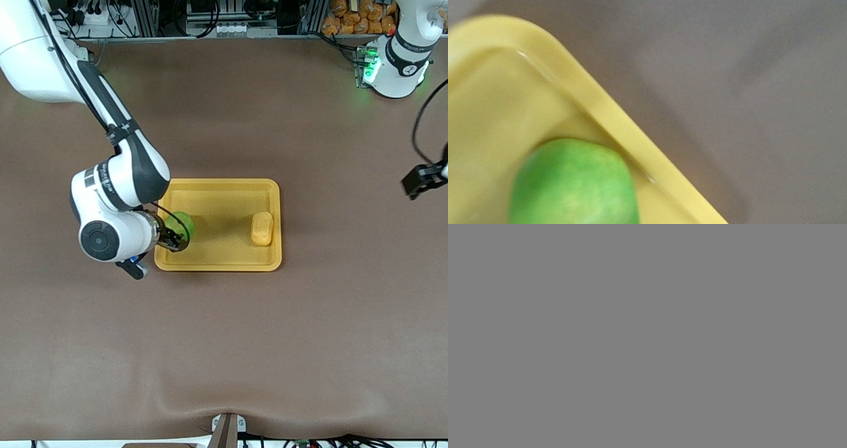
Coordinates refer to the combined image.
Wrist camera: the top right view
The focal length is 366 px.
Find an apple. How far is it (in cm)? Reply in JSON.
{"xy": [574, 212], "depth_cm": 18.7}
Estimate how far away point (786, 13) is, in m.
0.213
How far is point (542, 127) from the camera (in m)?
0.226
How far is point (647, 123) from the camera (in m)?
0.239
